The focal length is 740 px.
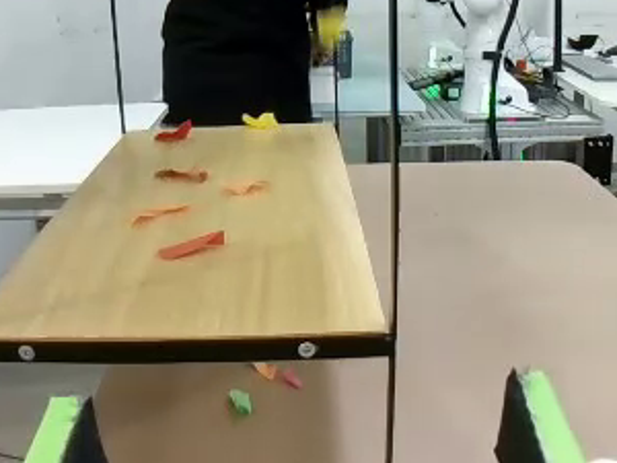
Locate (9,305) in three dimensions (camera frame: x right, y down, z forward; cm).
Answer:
(-14.8, 3.8, 34.5)

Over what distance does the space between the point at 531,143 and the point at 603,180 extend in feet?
0.899

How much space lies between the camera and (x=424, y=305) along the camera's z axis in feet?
2.244

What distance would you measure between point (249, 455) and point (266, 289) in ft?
0.584

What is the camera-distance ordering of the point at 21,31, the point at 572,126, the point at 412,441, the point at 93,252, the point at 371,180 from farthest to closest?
the point at 21,31
the point at 572,126
the point at 371,180
the point at 412,441
the point at 93,252

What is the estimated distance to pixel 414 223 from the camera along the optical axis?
2.891ft

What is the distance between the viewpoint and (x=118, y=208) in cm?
47.3

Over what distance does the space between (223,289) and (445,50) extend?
2.381 m

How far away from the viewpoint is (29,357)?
32.1 cm

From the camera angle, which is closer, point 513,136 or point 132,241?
point 132,241

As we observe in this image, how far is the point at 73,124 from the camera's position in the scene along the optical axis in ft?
4.822

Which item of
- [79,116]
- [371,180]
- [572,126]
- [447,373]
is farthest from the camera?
[572,126]

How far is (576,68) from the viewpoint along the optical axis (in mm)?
2353

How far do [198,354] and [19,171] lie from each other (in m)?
0.937

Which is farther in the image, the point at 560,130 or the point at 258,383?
the point at 560,130

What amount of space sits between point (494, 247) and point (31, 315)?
57.2 centimetres

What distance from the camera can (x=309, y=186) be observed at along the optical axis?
50.5 cm

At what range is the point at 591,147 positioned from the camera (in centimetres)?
200.5

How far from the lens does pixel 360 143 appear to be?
83.35 inches

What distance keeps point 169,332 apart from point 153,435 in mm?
218

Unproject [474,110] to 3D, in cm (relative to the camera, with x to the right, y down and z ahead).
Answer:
(46.7, -33.7, 202.8)

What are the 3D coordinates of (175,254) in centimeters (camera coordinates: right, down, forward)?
(-7.3, 1.3, 40.4)
